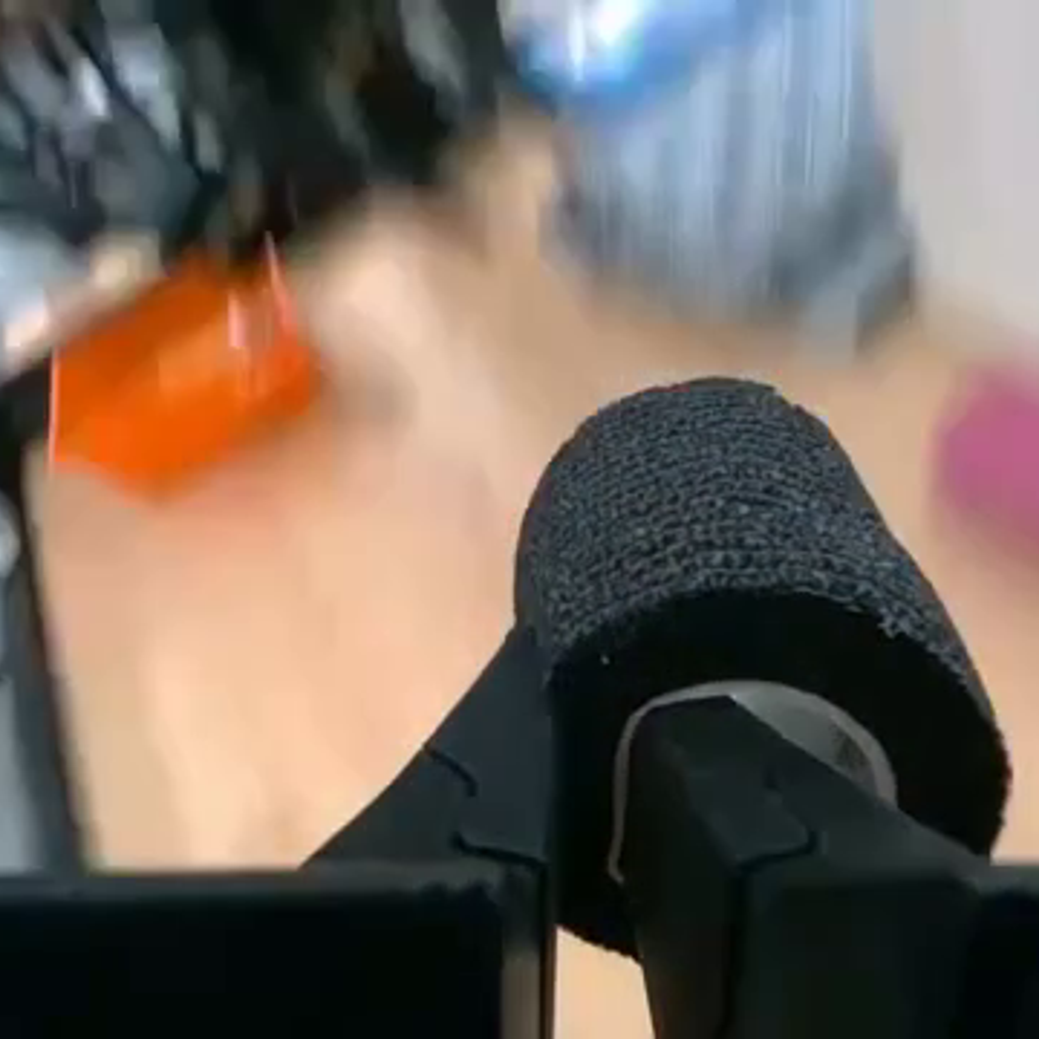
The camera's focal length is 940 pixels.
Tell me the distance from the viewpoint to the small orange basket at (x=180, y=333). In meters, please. The camera is 0.578 m from the small orange basket at (x=180, y=333).
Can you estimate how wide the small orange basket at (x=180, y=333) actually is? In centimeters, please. I'd estimate 15.2 cm.
